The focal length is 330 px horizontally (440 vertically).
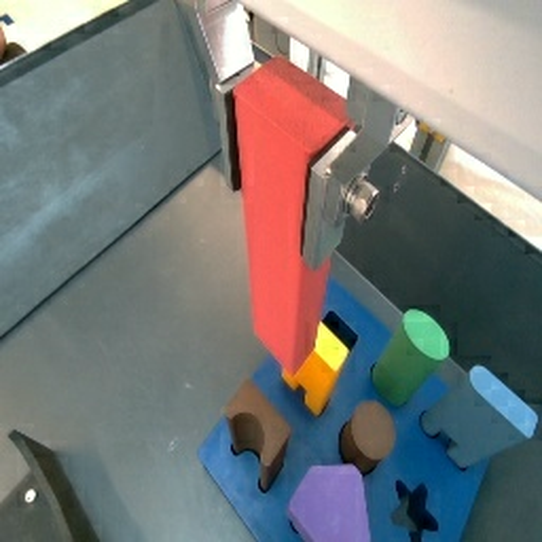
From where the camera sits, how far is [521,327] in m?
0.368

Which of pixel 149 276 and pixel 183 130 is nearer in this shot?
pixel 149 276

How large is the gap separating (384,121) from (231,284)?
403mm

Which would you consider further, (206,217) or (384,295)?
(206,217)

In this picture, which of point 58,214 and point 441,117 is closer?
point 441,117

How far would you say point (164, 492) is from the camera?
0.371 m

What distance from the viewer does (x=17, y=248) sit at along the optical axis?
1.479 ft

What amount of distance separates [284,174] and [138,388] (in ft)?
1.206

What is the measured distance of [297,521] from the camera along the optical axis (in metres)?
0.233

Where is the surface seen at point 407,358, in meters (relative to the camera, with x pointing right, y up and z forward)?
(0.131, -0.061, 0.301)

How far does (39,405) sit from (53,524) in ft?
0.367

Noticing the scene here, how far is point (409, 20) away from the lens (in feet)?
0.208

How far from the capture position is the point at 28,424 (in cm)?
39.9

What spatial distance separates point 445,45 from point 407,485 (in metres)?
0.349

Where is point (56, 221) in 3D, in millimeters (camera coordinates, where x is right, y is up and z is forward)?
(-301, 54, 472)

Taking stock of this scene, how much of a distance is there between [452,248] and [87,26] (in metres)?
0.562

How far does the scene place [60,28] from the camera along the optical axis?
5.873 ft

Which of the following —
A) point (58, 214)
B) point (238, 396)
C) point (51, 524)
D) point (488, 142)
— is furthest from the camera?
point (58, 214)

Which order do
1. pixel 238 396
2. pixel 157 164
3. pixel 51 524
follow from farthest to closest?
pixel 157 164 > pixel 51 524 > pixel 238 396

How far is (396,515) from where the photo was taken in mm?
319

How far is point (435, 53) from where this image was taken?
0.205ft

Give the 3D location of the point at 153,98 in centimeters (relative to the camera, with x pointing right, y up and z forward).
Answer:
(-18.2, 21.2, 53.7)

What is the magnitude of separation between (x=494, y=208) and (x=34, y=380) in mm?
615
